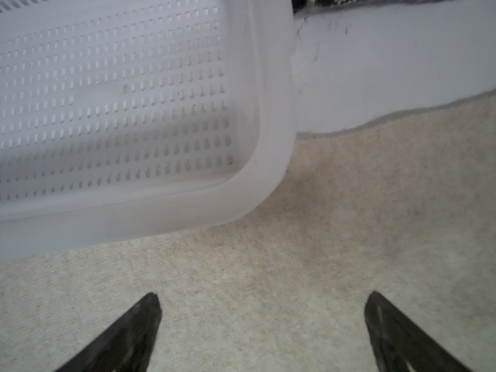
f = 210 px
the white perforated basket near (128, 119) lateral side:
Left
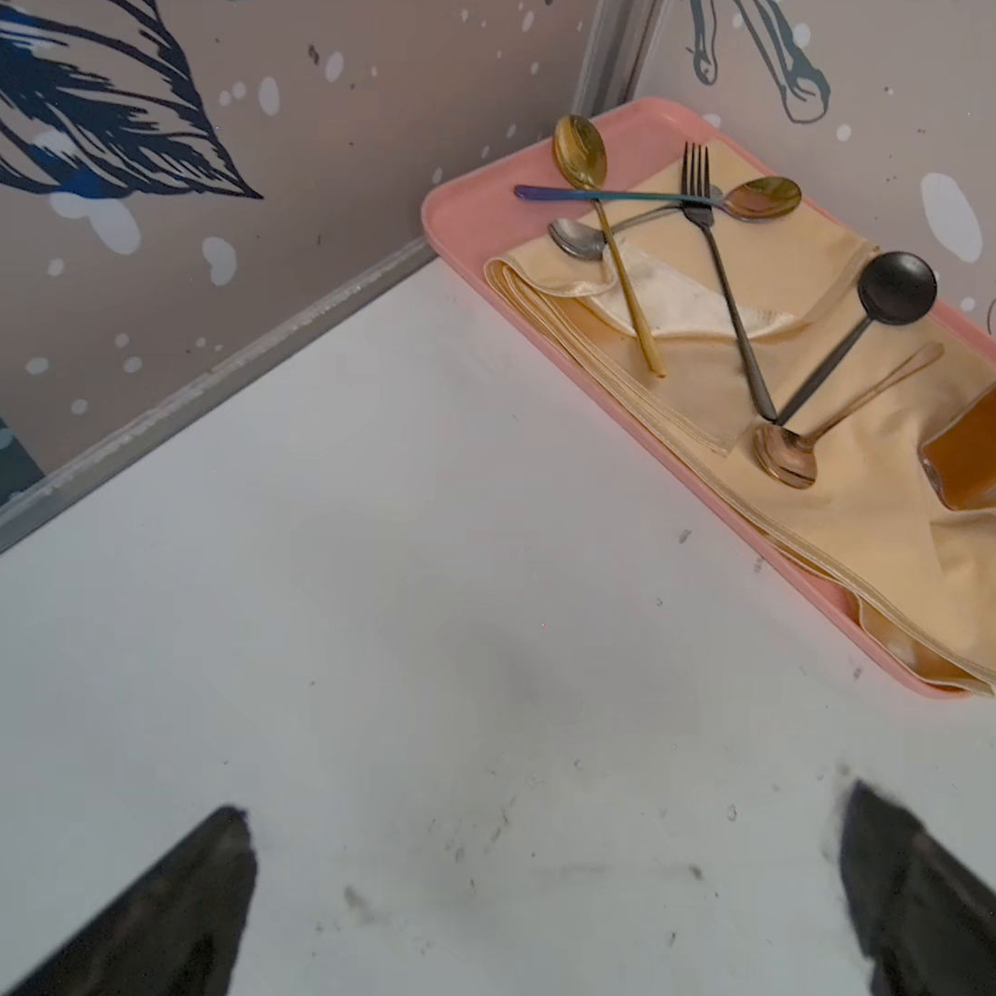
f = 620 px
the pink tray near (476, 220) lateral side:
Left
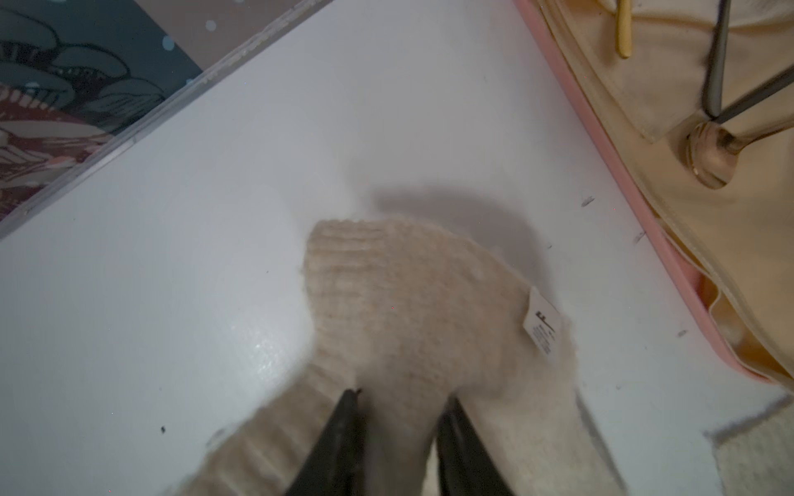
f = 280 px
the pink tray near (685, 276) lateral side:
Right
